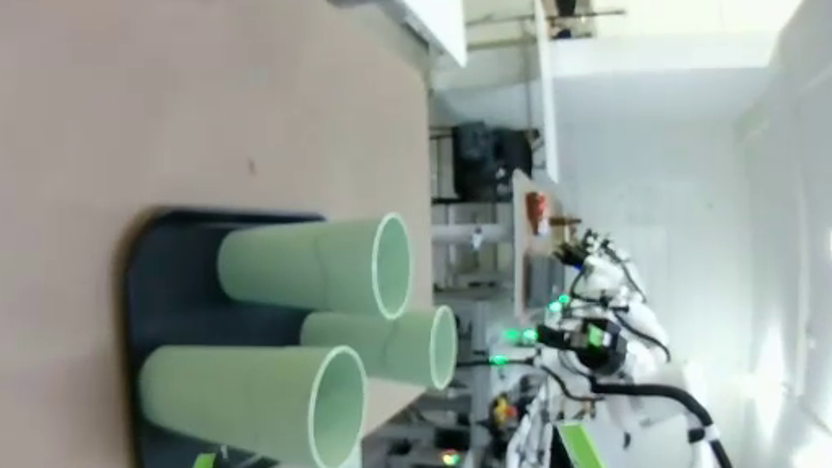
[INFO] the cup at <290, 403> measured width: 7.3 cm
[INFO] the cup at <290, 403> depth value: 36.5 cm
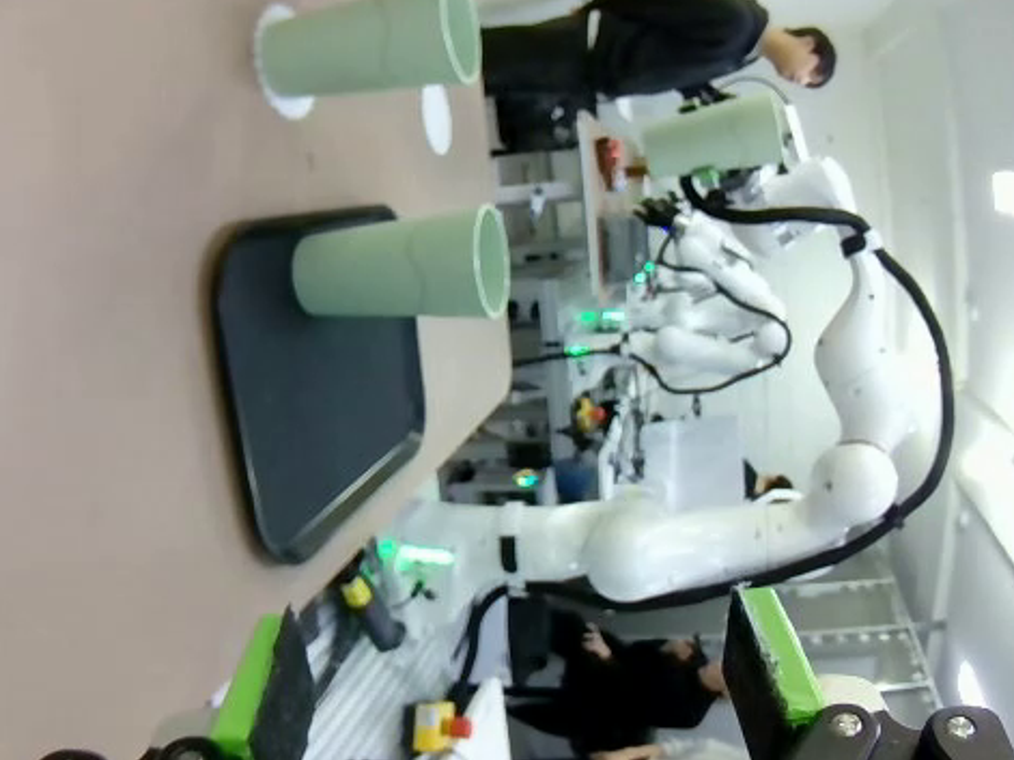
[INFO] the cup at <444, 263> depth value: 56.8 cm
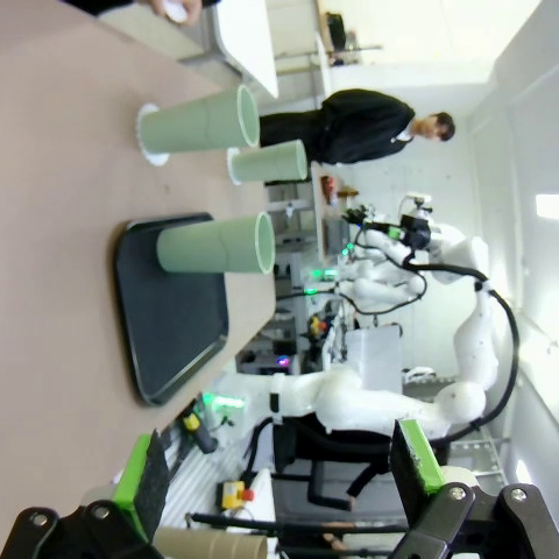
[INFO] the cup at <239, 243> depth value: 56.8 cm
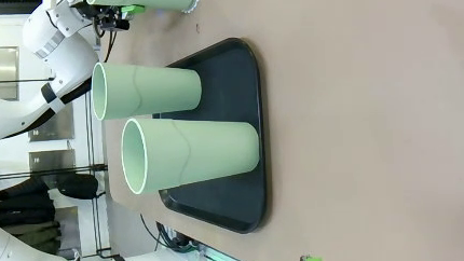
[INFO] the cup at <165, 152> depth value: 41.5 cm
